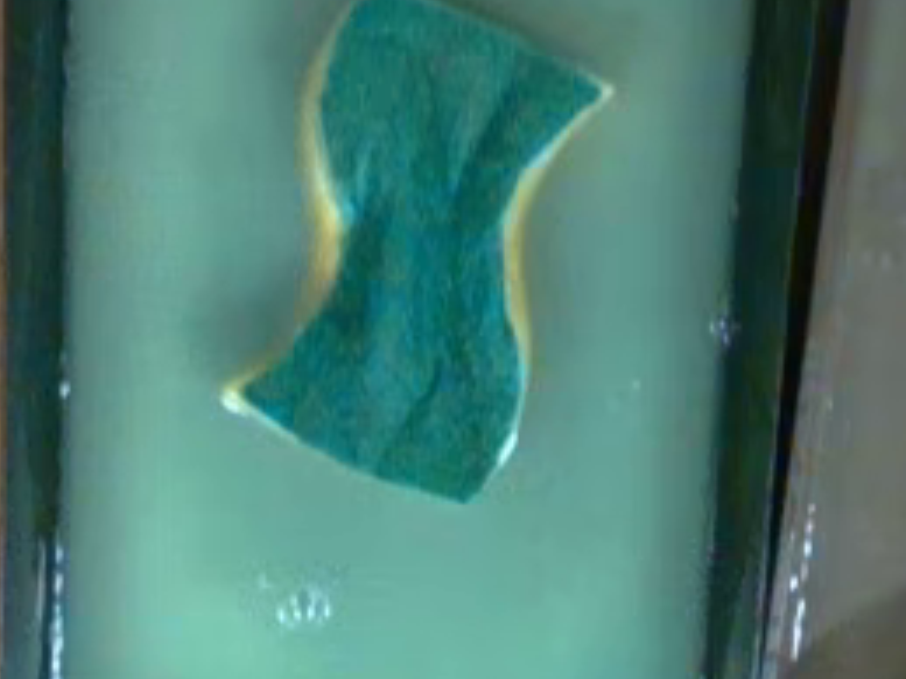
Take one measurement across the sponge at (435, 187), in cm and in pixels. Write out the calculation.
Actual size ≈ 12.5 cm
Edges: (358, 471), (481, 19)
Apparent size = √((481 - 358)² + (471 - 19)²) = 468 px
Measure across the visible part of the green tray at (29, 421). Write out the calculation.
Actual size ≈ 21.2 cm
Edges: (8, 321), (802, 328)
Apparent size = √((802 - 8)² + (328 - 321)²) = 794 px
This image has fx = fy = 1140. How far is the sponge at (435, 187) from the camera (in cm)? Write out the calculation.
Distance from the camera = focal length × actual size / apparent size = 1140 × 12.5 / 468 = 30.4 cm
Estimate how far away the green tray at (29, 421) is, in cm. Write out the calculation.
Distance from the camera = focal length × actual size / apparent size = 1140 × 21.2 / 794 = 30.4 cm
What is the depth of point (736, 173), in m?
0.32
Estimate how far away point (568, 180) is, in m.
0.31
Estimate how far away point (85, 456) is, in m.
0.30
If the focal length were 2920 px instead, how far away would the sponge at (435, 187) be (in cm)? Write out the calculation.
Distance from the camera = focal length × actual size / apparent size = 2920 × 12.5 / 468 = 78.0 cm
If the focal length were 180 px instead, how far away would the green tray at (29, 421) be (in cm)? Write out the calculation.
Distance from the camera = focal length × actual size / apparent size = 180 × 21.2 / 794 = 4.8 cm
